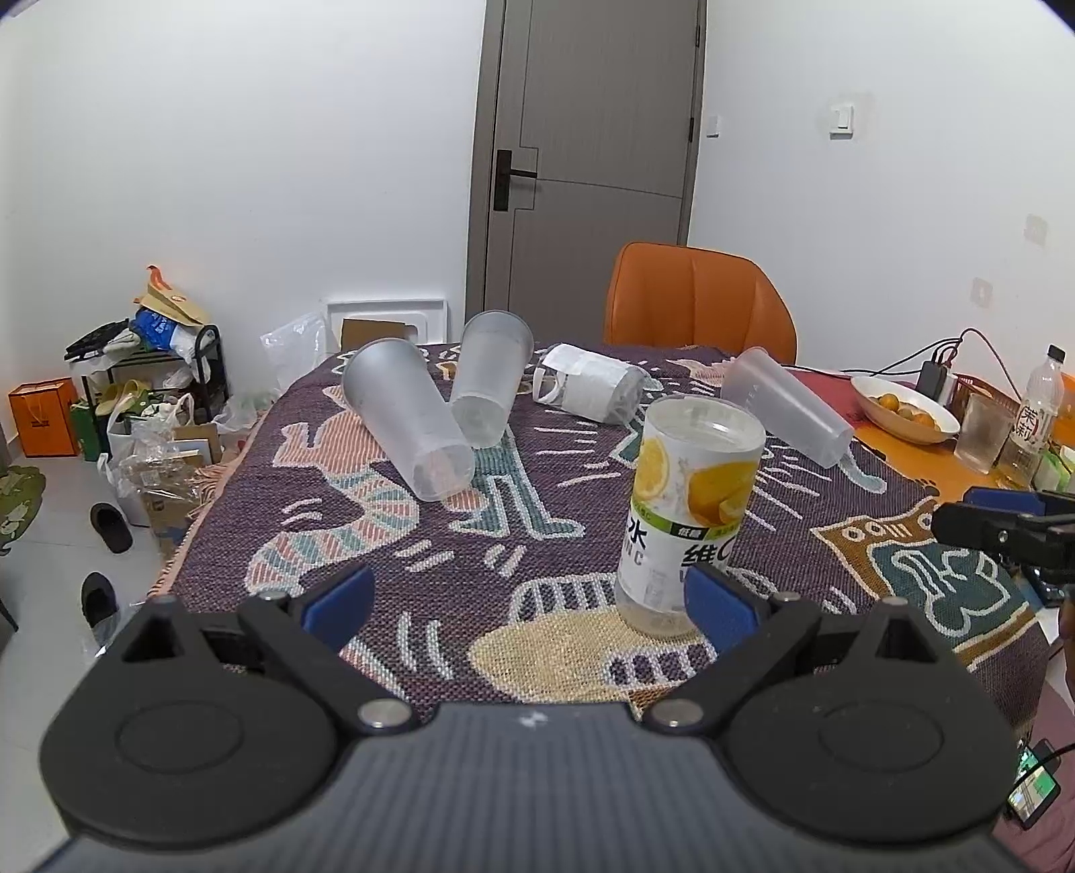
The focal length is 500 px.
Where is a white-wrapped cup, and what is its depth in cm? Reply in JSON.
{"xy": [591, 386], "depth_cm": 49.3}
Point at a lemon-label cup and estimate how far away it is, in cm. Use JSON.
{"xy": [699, 452], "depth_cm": 21.4}
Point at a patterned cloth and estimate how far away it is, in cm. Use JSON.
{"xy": [494, 580], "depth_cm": 31.0}
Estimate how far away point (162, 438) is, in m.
1.061
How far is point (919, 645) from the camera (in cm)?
6.8
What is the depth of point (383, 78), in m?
1.358
